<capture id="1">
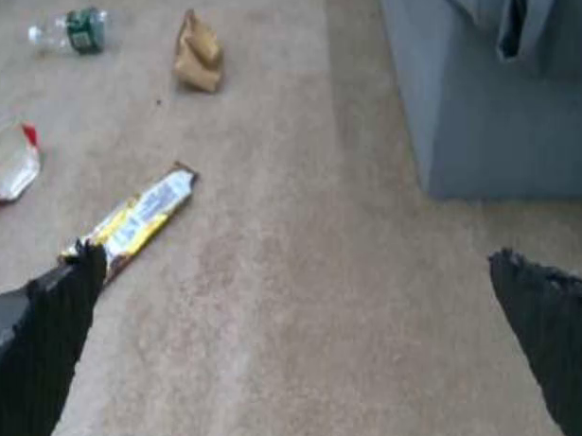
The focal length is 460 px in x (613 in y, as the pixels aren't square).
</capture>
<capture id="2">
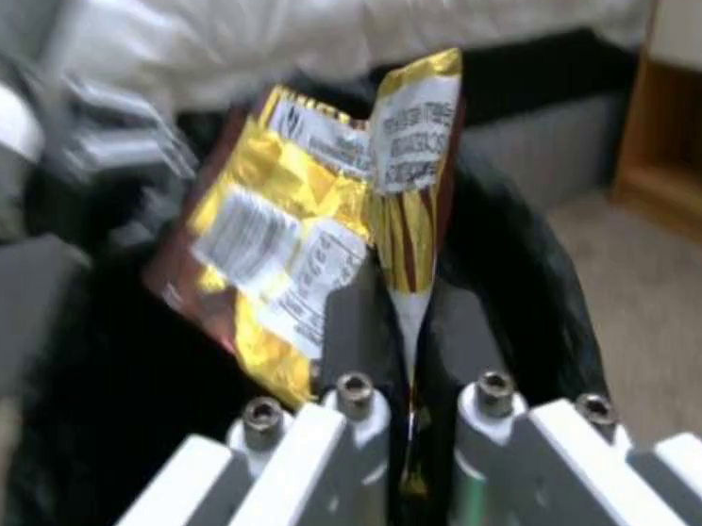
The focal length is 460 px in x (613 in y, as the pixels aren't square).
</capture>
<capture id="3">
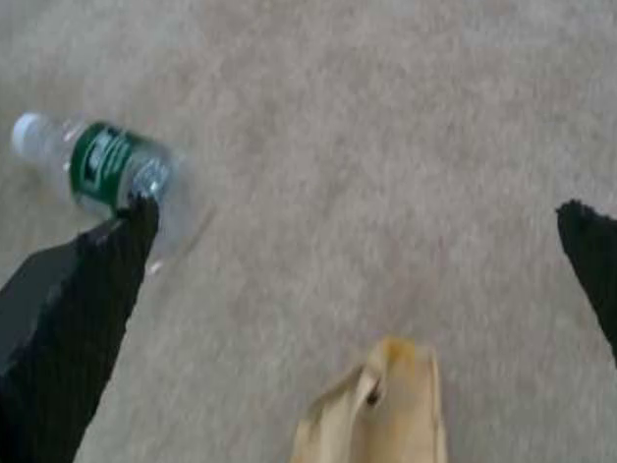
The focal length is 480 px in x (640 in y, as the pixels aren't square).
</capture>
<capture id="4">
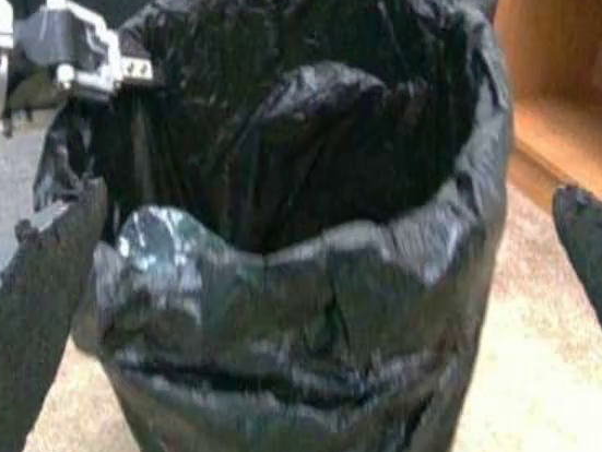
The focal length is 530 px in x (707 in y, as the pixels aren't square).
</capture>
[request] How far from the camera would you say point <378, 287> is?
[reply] Approx. 20.6 centimeters
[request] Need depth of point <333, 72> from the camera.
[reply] Approx. 40.1 centimeters
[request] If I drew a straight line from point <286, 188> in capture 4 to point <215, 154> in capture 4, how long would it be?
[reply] Approx. 6.1 centimeters
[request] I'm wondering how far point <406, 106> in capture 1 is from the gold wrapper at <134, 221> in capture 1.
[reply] Approx. 41.4 centimeters
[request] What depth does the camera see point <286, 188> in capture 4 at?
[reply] Approx. 43.5 centimeters
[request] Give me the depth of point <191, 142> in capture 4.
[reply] Approx. 41.0 centimeters
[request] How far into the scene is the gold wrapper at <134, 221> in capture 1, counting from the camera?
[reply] Approx. 58.1 centimeters
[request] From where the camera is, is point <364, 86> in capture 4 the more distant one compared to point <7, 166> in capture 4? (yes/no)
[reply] No
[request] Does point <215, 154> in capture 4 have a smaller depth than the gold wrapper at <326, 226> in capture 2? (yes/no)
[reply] No
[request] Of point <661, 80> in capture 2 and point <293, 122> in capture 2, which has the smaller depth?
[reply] Point <293, 122> in capture 2
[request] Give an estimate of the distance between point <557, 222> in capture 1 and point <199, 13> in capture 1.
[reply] Approx. 79.4 centimeters
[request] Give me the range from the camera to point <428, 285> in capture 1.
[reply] Approx. 51.2 centimeters
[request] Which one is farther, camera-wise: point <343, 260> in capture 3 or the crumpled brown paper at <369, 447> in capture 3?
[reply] Point <343, 260> in capture 3
